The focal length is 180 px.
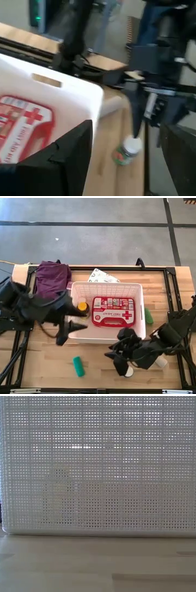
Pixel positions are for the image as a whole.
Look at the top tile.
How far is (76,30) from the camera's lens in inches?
23.30

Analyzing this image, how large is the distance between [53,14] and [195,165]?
7.255 feet

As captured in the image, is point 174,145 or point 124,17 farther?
point 124,17

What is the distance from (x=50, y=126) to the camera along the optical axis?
0.509 meters

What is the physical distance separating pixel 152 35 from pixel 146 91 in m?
0.091

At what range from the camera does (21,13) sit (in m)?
2.398

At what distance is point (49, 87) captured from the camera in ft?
1.591

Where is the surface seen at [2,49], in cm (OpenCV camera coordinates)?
(-37.4, -19.0, 72.4)

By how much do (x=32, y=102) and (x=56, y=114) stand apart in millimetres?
77

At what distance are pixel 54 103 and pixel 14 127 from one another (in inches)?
4.68

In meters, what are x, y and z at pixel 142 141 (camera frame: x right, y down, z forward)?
(0.160, 0.157, 0.620)

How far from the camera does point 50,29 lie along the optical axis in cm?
192.5

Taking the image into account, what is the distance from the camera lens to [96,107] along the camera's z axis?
429mm

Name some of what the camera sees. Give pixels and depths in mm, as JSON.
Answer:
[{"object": "white-capped bottle", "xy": [126, 151], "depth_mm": 498}]

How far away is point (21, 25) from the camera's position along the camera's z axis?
2238 mm

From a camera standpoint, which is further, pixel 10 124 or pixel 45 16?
pixel 45 16

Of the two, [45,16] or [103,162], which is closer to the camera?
[103,162]

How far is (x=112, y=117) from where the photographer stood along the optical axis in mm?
659
